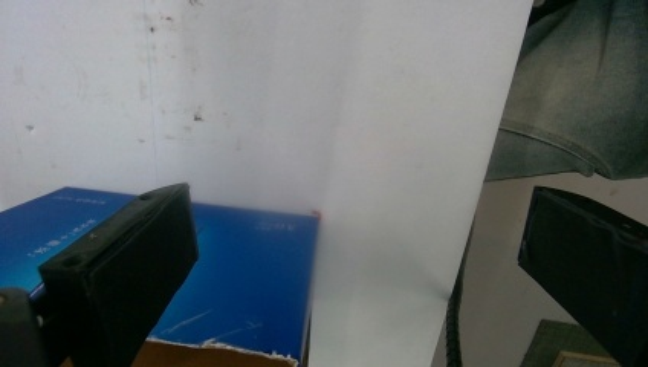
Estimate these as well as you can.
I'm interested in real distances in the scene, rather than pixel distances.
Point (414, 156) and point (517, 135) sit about 170 millimeters from each other.
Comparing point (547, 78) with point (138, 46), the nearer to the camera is point (138, 46).
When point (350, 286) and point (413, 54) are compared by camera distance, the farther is point (350, 286).
